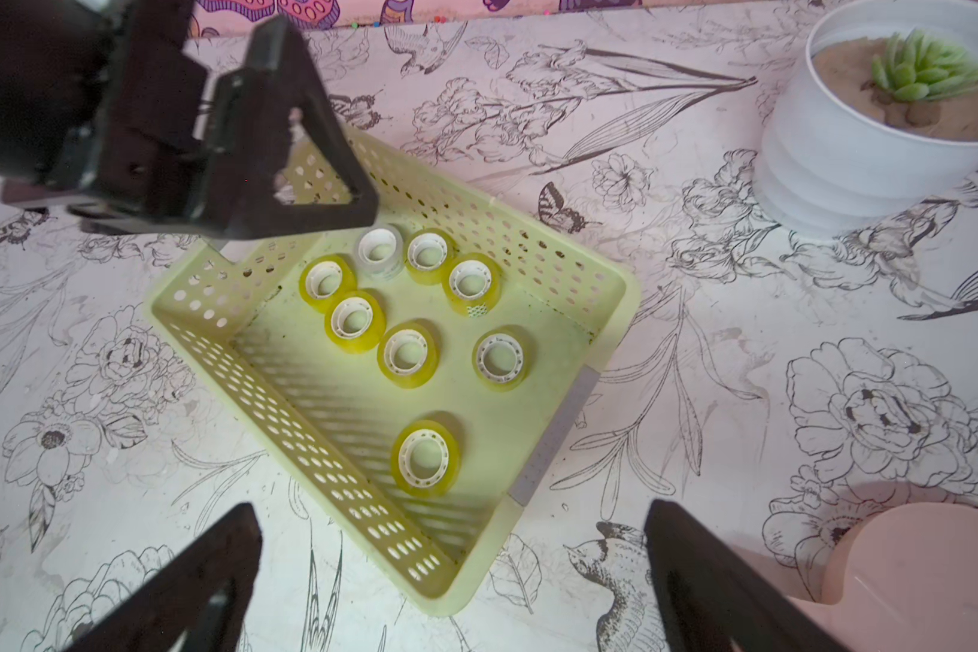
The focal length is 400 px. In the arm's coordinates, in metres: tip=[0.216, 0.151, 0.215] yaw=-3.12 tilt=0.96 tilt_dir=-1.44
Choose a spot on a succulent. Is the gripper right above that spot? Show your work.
Succulent: pixel (916, 70)
Spot straight below the gripper: (495, 528)
Error right in the picture ≈ 0.266 m
Error up in the picture ≈ 0.229 m
Picture right, in the arm's axes = (cos(yaw), sin(yaw)) = (cos(-3.12), sin(-3.12)) = (-1.000, -0.022)
Picture up, in the arm's axes = (-sin(yaw), cos(yaw)) = (0.022, -1.000)
Move = error right × picture right + error up × picture up = 0.266 × (-1.000, -0.022) + 0.229 × (0.022, -1.000) = (-0.261, -0.235) m
Target = tip + move = (0.216, 0.151) + (-0.261, -0.235) = (-0.045, -0.084) m
Distance to move = √((-0.261)² + (-0.235)²) = 0.351 m
Lined up (within 0.02 m)? 0.351 ≥ 0.02, so no
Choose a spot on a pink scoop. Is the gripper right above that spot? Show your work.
Pink scoop: pixel (935, 568)
Spot straight below the gripper: (495, 528)
Error right in the picture ≈ 0.244 m
Error up in the picture ≈ -0.017 m
Picture right, in the arm's axes = (cos(yaw), sin(yaw)) = (cos(-3.12), sin(-3.12)) = (-1.000, -0.022)
Picture up, in the arm's axes = (-sin(yaw), cos(yaw)) = (0.022, -1.000)
Move = error right × picture right + error up × picture up = 0.244 × (-1.000, -0.022) + (-0.017) × (0.022, -1.000) = (-0.244, 0.012) m
Target = tip + move = (0.216, 0.151) + (-0.244, 0.012) = (-0.028, 0.163) m
Distance to move = √((-0.244)² + 0.012²) = 0.244 m
Lined up (within 0.02 m)? 0.244 ≥ 0.02, so no
